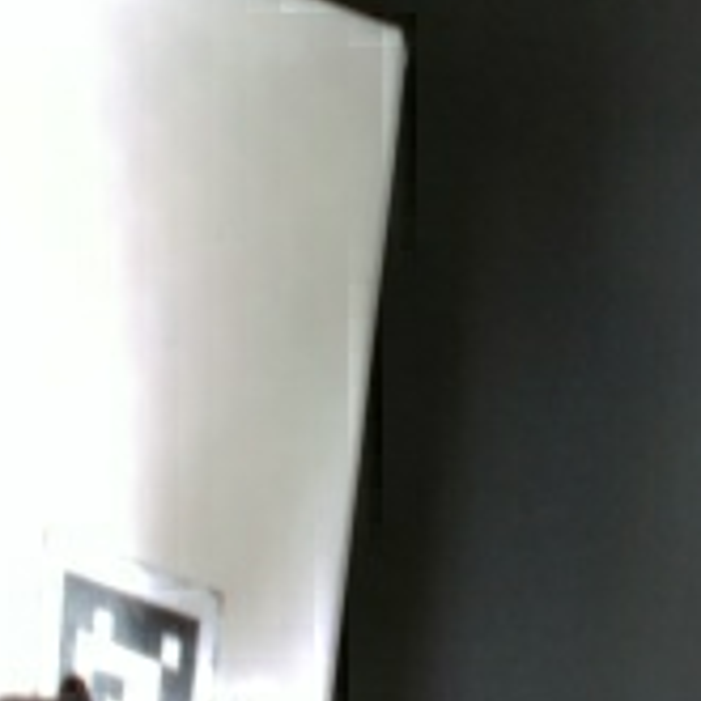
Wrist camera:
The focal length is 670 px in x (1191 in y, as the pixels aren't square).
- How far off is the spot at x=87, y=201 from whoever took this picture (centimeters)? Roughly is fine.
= 10
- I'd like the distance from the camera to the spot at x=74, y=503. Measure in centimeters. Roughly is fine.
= 11
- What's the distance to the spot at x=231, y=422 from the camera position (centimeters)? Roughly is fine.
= 10
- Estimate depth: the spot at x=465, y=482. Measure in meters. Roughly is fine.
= 0.12
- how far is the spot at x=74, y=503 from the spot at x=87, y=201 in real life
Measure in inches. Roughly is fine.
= 1
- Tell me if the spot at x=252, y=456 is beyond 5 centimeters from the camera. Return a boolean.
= true
